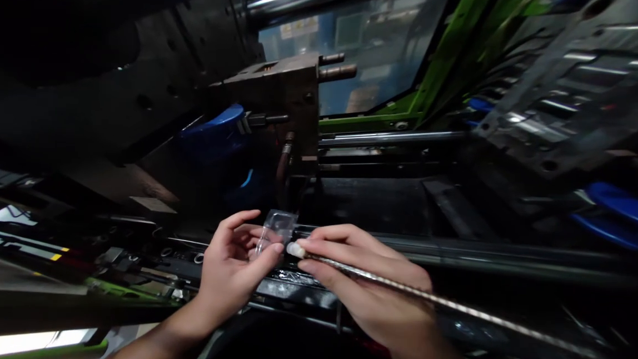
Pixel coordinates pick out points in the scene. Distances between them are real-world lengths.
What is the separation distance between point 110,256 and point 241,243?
645mm

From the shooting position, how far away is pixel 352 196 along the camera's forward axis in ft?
3.571

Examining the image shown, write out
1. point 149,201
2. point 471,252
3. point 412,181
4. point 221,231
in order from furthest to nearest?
point 412,181
point 471,252
point 149,201
point 221,231

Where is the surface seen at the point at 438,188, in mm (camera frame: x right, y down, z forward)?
(520, 53, 1064)

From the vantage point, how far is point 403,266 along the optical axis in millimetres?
173

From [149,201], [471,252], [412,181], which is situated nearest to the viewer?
[149,201]

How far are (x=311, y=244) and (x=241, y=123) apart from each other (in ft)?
0.872

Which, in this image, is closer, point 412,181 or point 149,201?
point 149,201

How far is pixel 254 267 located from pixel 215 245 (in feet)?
0.171

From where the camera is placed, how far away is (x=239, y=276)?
0.176 meters

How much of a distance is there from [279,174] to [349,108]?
111.84 inches

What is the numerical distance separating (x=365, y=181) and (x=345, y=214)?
10.39 inches

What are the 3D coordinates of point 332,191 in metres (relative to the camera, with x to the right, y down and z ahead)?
(0.064, 0.093, 1.104)

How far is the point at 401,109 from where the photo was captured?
109.4 cm

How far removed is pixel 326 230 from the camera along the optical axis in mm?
195

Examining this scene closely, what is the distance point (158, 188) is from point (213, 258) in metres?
0.145

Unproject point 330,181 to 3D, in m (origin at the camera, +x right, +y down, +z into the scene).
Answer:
(0.053, 0.011, 1.124)

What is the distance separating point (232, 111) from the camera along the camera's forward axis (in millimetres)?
264

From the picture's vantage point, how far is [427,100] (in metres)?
1.052

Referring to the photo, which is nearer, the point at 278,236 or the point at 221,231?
the point at 221,231

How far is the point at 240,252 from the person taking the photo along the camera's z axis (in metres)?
0.211

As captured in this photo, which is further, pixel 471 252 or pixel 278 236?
pixel 471 252

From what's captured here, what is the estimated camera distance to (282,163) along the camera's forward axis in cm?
32.0
